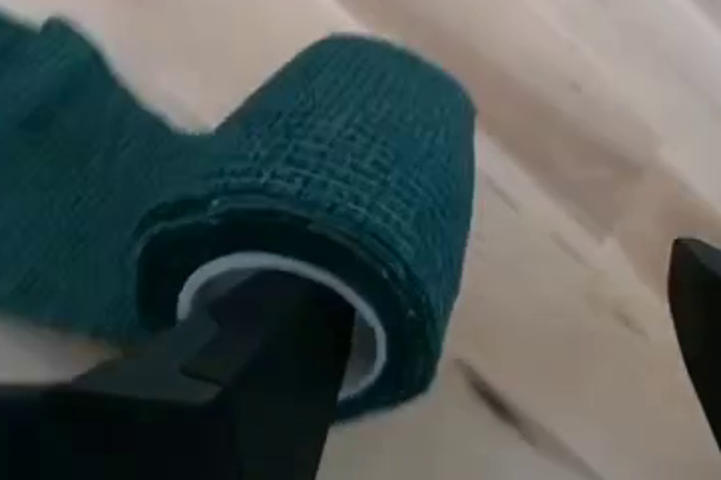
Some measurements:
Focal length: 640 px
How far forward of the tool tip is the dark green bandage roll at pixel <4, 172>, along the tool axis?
Approximately 1.1 centimeters
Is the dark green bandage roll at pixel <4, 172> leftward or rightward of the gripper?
Left
